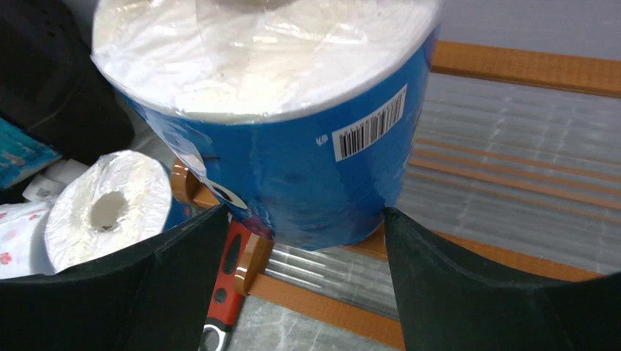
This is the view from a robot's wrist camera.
Prompt: What's the z-distance of the orange-brown shelf at (512,67) from the camera? [meters] Reply in plain English.
Response: It's 0.191 m away.

Prompt: Straight-line distance, the spot at pixel (294,280) to the upright blue-wrapped paper towel roll at (293,168)? [meters] Reply in plain English.
Response: That's roughly 0.245 m.

Prompt: The upright blue-wrapped paper towel roll at (293,168) — depth? [meters] Reply in plain English.
Response: 0.086 m from the camera.

Prompt: Need depth of the spot at pixel (49,251) from the camera. [meters] Reply in plain English.
Response: The camera is 0.246 m from the spot at pixel (49,251).

Prompt: camera to the spot at pixel (252,37) distance pls
[meters] Reply in plain English.
Response: Depth: 0.079 m.

Prompt: quick q: the spot at pixel (523,312) farther from cam than the spot at pixel (229,66)?
Response: No

Prompt: Camera distance of the spot at pixel (406,259)? [meters] Reply in plain English.
Response: About 0.112 m.

Prompt: Camera-to-spot at pixel (294,280) range? [meters] Reply in plain English.
Response: Close to 0.308 m.

